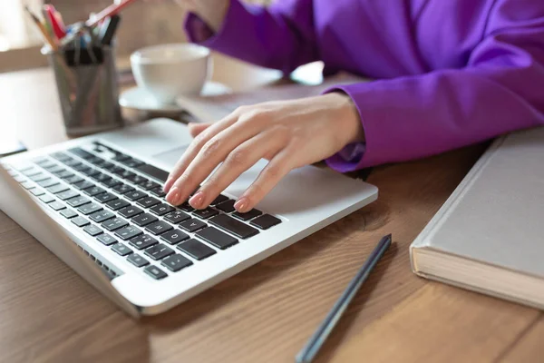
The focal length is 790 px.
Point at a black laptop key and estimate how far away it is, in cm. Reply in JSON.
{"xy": [233, 226], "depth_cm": 67.3}
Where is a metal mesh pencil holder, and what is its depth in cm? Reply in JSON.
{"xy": [86, 89], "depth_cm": 91.6}
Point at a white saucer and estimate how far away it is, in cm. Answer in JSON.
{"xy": [152, 104], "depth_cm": 98.2}
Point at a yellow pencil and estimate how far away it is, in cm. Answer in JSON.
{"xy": [43, 31], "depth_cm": 90.0}
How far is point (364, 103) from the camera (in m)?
0.786
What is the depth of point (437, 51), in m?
0.945
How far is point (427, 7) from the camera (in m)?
0.927
